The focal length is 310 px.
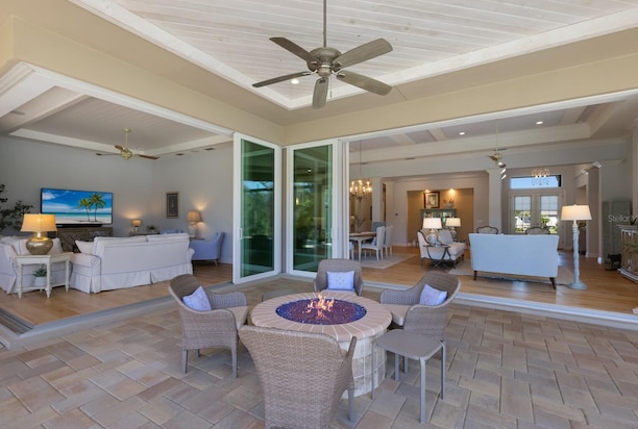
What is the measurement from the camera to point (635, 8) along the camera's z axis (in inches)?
127

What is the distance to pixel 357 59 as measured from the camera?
269 centimetres

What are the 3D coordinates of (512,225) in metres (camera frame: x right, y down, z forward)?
(7.38, 0.42, 12.00)

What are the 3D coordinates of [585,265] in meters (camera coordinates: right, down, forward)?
(6.78, 1.29, 8.03)

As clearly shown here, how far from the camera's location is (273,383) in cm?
170

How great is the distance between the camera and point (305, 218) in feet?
21.6

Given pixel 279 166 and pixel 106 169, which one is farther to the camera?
pixel 106 169

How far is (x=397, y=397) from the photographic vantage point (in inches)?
91.3

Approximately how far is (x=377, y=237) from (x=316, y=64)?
6785 millimetres

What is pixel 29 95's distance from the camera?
151 inches

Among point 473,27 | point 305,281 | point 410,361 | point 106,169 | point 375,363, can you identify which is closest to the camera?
point 375,363

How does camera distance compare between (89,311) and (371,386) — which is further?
(89,311)

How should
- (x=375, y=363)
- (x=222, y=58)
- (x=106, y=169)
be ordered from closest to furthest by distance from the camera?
1. (x=375, y=363)
2. (x=222, y=58)
3. (x=106, y=169)

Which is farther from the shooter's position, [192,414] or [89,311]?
[89,311]

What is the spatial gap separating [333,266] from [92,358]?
2.71 m

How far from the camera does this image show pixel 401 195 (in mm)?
13584

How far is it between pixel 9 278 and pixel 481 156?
442 inches

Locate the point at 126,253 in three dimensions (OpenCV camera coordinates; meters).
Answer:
(-3.24, 0.66, 5.17)

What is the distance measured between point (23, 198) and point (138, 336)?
702cm

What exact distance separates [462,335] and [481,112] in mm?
3198

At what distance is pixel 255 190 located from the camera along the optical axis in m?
6.16

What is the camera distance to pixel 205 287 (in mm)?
5408

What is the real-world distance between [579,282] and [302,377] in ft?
20.4
